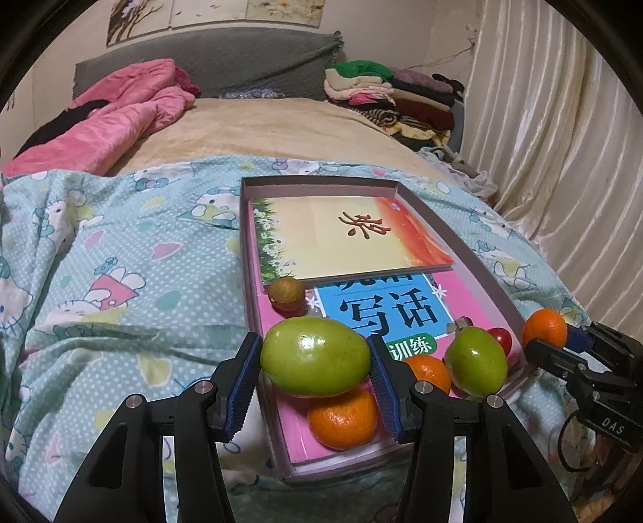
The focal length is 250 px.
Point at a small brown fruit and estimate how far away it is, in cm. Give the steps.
Location: (285, 293)
Opposite edges: (267, 294), (305, 294)
Span in the image = 305 − 267 = 38 px
Physical span ≈ 2.7 cm
Depth = focal length × physical span ÷ span in the image = 250 × 2.7 ÷ 38 = 17.8 cm
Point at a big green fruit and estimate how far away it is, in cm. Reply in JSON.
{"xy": [316, 356], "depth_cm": 9.7}
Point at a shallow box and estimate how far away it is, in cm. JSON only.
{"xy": [482, 268], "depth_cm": 21.6}
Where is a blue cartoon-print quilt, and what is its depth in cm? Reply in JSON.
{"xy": [121, 258], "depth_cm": 18.1}
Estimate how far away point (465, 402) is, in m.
0.068
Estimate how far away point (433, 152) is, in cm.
128.8
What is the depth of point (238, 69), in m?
1.231
